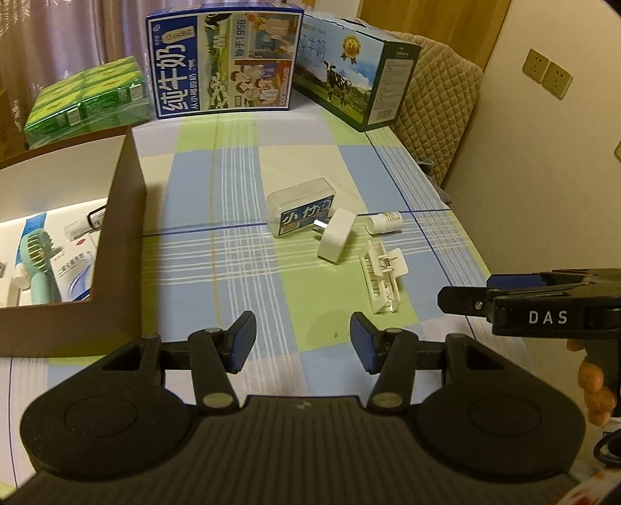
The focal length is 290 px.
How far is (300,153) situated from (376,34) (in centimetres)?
27.7

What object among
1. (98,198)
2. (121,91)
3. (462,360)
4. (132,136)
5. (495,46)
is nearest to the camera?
(462,360)

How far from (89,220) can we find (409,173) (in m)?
0.53

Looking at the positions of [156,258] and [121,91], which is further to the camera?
[121,91]

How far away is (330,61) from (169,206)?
0.43 m

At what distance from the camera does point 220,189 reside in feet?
1.33

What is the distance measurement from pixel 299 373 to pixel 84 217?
34.3 cm

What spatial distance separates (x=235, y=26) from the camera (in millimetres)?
388

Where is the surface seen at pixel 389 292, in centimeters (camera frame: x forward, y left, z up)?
(31.4, -9.6, -5.2)

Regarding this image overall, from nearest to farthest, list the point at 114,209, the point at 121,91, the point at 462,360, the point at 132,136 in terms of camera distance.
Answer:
the point at 462,360 → the point at 114,209 → the point at 132,136 → the point at 121,91

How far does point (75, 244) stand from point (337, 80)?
0.55 meters

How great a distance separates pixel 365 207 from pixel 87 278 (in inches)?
15.02

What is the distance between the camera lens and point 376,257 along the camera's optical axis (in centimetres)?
31.4

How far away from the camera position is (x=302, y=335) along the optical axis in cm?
29.4

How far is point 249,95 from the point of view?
51.7 centimetres

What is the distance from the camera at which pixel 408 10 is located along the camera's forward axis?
20.55 inches

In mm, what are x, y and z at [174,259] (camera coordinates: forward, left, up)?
(327, 157, -15)

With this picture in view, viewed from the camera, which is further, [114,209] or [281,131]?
[281,131]

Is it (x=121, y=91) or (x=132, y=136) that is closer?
(x=132, y=136)

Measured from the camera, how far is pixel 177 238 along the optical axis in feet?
1.13

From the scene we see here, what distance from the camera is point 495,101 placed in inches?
27.89

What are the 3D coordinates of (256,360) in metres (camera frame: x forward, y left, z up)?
(0.271, 0.047, -0.113)

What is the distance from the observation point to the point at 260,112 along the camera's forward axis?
551 mm
